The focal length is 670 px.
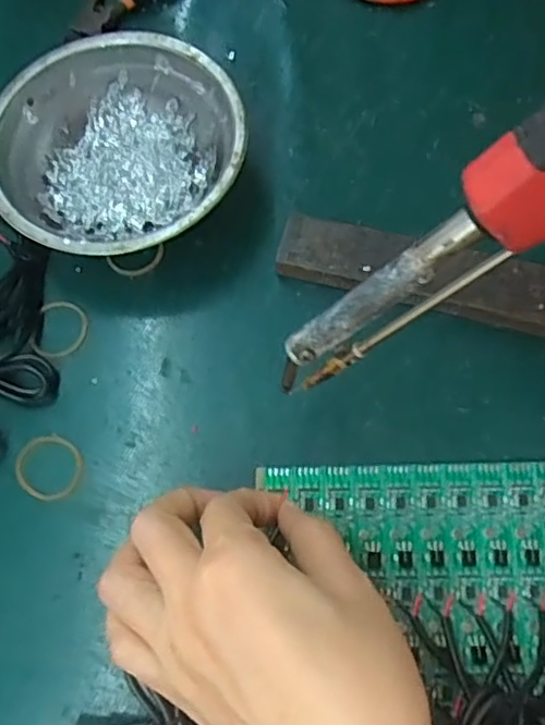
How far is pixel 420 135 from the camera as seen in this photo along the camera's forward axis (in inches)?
14.08

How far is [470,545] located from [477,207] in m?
0.16

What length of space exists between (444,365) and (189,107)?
0.19m

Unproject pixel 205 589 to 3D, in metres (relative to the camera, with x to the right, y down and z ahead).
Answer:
(-0.022, 0.073, 0.220)

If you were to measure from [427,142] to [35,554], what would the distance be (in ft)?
0.93

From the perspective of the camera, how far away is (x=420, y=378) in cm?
32.1

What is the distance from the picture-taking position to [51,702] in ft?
0.93

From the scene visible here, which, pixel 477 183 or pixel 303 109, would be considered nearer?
pixel 477 183

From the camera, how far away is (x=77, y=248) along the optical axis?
1.003 feet

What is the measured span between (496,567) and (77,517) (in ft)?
0.61

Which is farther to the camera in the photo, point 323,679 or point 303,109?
point 303,109

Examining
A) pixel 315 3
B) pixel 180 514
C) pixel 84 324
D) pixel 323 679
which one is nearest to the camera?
pixel 323 679

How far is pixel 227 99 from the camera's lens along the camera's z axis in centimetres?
33.2

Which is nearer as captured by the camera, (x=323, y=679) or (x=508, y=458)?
(x=323, y=679)

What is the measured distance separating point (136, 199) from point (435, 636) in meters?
0.25

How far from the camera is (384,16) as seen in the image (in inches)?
15.13

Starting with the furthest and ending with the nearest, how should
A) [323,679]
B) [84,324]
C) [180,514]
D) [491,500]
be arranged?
[84,324], [491,500], [180,514], [323,679]

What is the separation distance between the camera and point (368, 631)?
21.6 cm

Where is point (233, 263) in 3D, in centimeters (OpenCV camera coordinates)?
(-2.0, -5.1, 34.4)

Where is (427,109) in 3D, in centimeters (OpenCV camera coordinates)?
(8.5, -13.9, 36.2)

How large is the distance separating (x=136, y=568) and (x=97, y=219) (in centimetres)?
18.2

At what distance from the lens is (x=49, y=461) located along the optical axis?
0.32m

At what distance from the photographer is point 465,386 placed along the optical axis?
319mm
